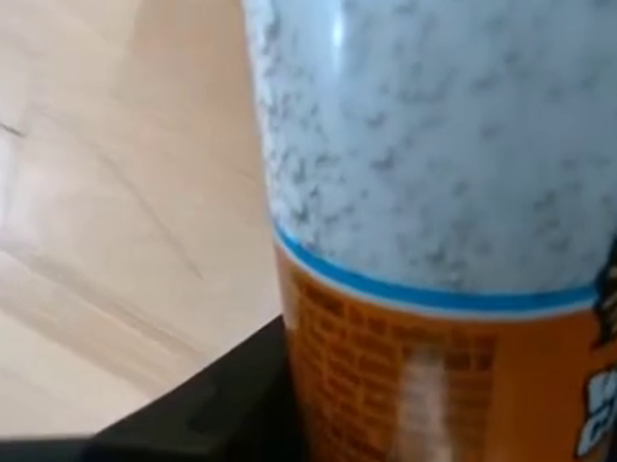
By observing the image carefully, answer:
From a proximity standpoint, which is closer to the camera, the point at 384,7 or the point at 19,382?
the point at 384,7

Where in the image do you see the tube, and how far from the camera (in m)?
(499, 176), 0.047 m

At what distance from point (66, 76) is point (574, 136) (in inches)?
3.71

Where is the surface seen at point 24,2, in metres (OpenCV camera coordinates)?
(-0.049, -0.040, 0.105)

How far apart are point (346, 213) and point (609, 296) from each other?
0.03 m

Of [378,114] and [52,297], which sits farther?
[52,297]

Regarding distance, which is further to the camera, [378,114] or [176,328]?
[176,328]

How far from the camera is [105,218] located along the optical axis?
4.81 inches

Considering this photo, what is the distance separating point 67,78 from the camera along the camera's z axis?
109 mm

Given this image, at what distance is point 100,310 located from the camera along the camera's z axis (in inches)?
5.37

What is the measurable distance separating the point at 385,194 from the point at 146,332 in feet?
0.32

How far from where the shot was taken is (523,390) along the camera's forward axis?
5.8cm

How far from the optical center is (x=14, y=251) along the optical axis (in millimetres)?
135

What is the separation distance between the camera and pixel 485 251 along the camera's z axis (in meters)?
0.05

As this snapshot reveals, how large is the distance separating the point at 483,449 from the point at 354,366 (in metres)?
0.02

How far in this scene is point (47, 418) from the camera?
16.7 centimetres

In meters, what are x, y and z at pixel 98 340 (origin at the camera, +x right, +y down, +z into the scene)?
(-0.049, 0.026, 0.141)

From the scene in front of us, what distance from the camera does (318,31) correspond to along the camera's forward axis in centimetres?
4.9
